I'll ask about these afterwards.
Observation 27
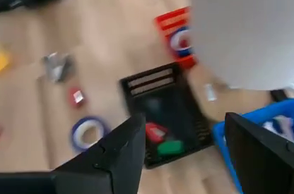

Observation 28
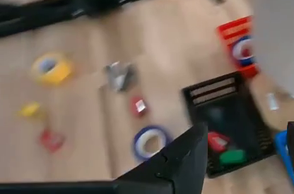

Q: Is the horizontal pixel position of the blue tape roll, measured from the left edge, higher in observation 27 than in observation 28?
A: no
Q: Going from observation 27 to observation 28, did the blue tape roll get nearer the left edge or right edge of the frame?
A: right edge
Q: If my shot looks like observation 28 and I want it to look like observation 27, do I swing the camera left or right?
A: right
